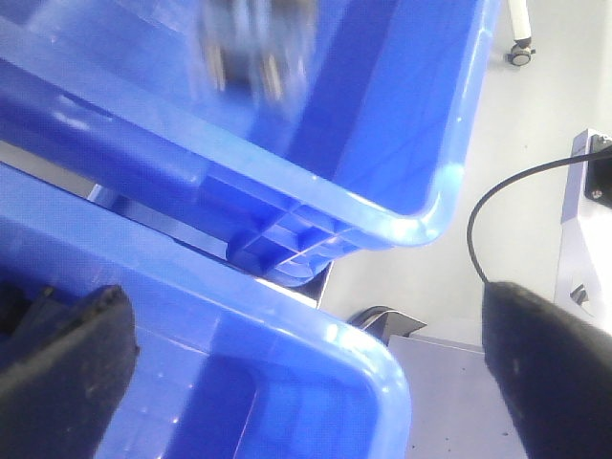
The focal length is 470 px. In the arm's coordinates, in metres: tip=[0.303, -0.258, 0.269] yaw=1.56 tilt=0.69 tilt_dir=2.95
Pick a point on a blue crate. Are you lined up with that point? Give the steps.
Blue crate: at (319, 181)
Spot straight below the gripper: (265, 354)
Error right in the picture ~ 0.015 m
Error up in the picture ~ 0.070 m
Picture right, in the arm's axes = (cos(yaw), sin(yaw)) = (cos(1.56), sin(1.56)) = (0.011, 1.000)
Picture up, in the arm's axes = (-sin(yaw), cos(yaw)) = (-1.000, 0.011)
Move = error right * picture right + error up * picture up = 0.015 * (0.011, 1.000) + 0.070 * (-1.000, 0.011) = (-0.070, 0.016) m
Goal = tip + move = (0.303, -0.258) + (-0.070, 0.016) = (0.233, -0.242) m
Length of the move = sqrt((-0.070)**2 + 0.016**2) = 0.072 m
Lined up (within 0.02 m)? 0.072 >= 0.02, so no
